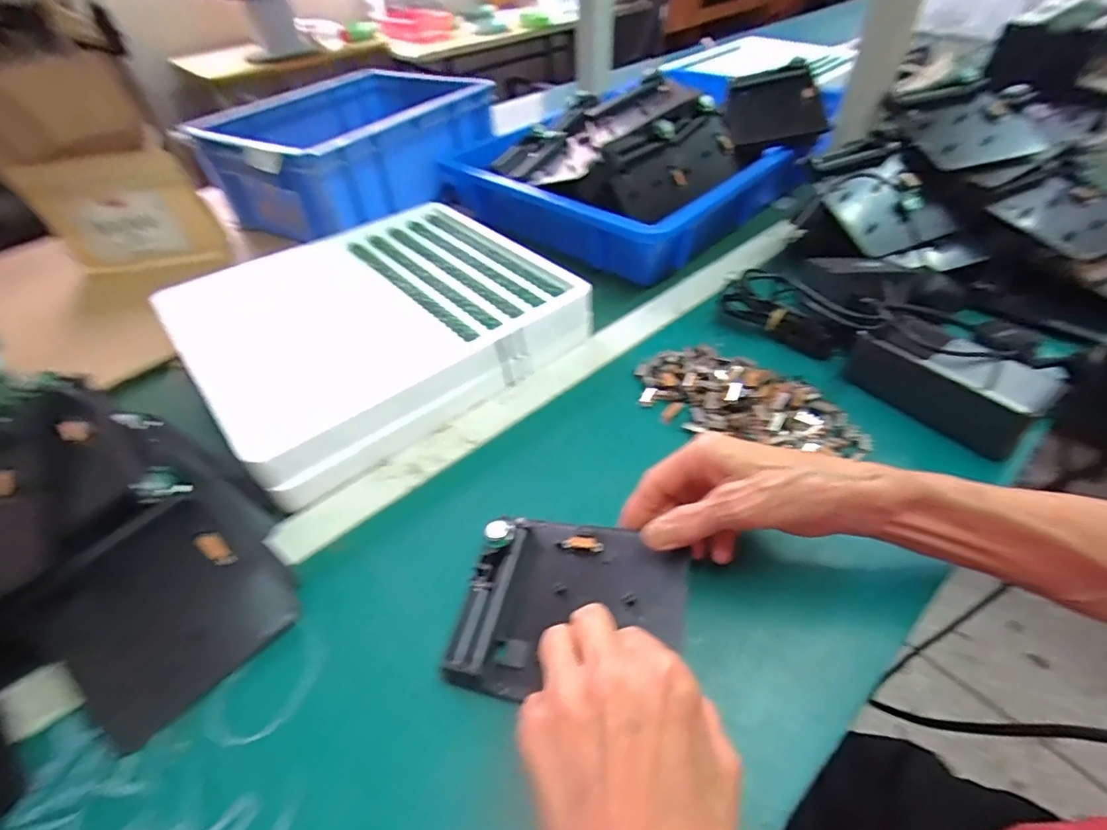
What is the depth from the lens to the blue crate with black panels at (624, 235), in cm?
69.5
